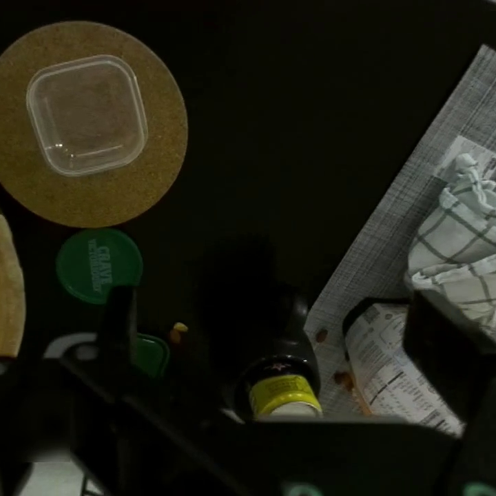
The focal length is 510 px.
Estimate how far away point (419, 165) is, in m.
0.492
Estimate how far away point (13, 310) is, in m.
0.354
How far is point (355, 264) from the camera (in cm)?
54.0
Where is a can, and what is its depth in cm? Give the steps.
Pixel: (278, 384)
Edge pixels: (248, 389), (312, 387)
Size in the image = √((312 − 248)² + (389 − 387)²) = 64 px
Actual size ≈ 5.4 cm
Depth = focal length × actual size / size in the image = 510 × 5.4 / 64 = 43.0 cm
